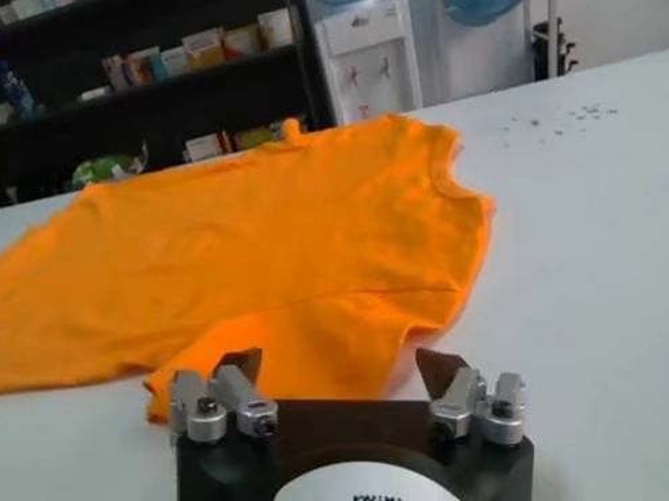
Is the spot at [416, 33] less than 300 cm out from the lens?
Yes.

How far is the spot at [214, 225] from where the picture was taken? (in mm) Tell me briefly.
The camera sees the spot at [214, 225] at a depth of 463 mm.

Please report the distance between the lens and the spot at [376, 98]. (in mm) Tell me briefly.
The spot at [376, 98] has a depth from the camera of 1533 mm.

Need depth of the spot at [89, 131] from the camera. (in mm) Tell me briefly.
The spot at [89, 131] lies at roughly 1977 mm from the camera.

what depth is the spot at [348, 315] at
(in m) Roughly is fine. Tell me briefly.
The camera sees the spot at [348, 315] at a depth of 0.27 m.

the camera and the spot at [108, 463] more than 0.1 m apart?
Yes.

